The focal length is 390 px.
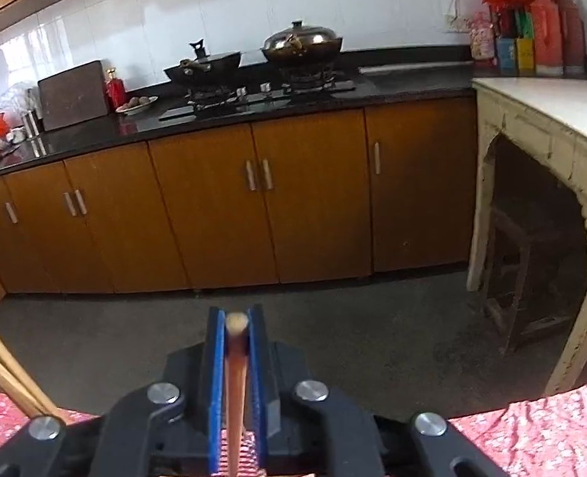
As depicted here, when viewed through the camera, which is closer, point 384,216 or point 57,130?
point 384,216

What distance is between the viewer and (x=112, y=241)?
1461 millimetres

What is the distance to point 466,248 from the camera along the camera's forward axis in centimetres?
145.6

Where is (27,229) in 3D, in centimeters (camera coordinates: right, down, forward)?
(-120.0, -3.1, 144.3)

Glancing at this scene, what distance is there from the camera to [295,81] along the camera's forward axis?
4.471ft

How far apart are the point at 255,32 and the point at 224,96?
433 millimetres

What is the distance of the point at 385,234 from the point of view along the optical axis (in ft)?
4.681

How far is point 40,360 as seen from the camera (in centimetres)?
127.6

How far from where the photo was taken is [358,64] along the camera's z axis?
1.605 m

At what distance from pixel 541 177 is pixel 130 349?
1684mm

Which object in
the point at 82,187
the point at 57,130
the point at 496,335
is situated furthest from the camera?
the point at 57,130

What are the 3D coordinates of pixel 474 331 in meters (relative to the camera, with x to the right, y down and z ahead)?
(0.654, 0.327, 1.236)

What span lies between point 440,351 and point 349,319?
361mm

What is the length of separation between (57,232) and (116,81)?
77.0 centimetres

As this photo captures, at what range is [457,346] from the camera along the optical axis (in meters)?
1.194

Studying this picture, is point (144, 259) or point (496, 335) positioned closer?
point (496, 335)

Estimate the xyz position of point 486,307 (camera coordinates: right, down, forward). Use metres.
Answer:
(0.718, 0.255, 1.275)

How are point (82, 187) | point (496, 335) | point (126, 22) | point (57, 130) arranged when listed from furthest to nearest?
1. point (57, 130)
2. point (126, 22)
3. point (82, 187)
4. point (496, 335)

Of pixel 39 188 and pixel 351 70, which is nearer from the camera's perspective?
pixel 39 188

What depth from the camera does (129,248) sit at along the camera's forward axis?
148.1 centimetres

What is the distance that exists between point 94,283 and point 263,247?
0.825 meters

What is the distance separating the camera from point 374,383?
1123mm

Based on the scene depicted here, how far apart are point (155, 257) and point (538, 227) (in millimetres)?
1392
